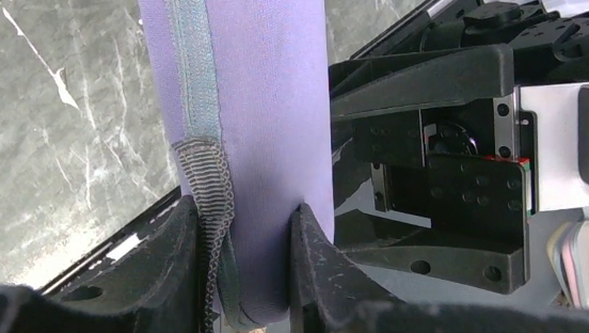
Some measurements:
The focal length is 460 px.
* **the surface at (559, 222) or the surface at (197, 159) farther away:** the surface at (559, 222)
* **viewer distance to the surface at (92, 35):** 35.6cm
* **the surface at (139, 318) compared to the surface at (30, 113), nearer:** the surface at (139, 318)
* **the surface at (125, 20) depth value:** 36.7cm
